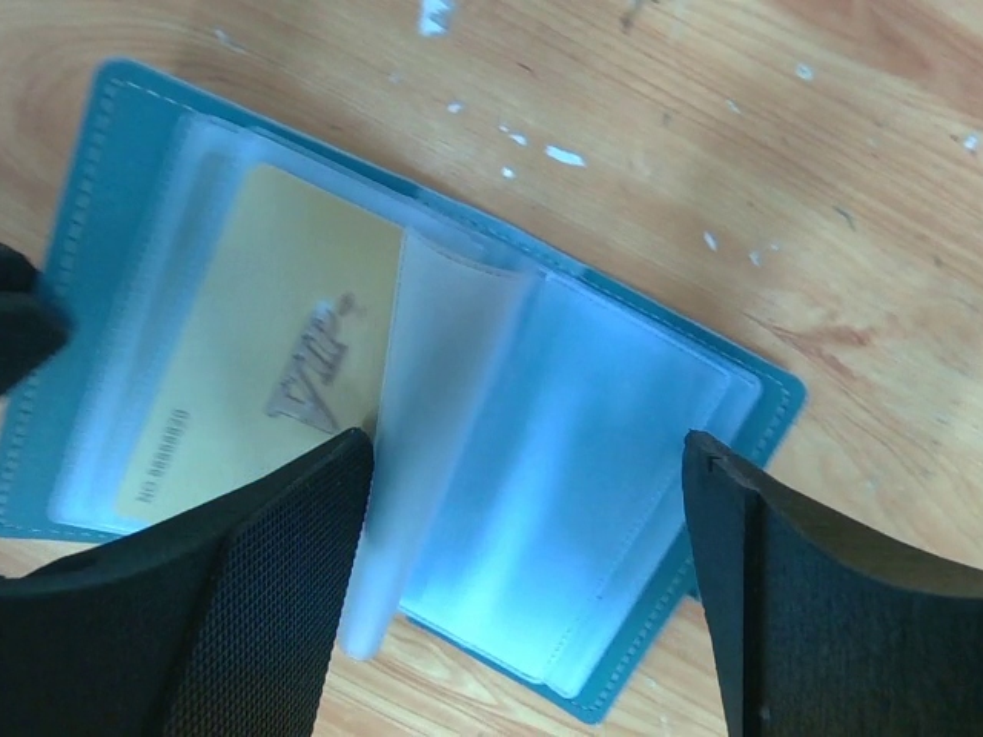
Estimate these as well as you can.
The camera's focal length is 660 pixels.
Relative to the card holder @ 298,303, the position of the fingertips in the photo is lower.
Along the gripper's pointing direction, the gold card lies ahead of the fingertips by 0.006 m.
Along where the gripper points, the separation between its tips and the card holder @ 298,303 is 0.015 m.
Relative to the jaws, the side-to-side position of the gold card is 0.053 m to the left.
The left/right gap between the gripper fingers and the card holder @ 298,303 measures 0.046 m to the left.
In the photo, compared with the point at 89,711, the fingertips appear higher.
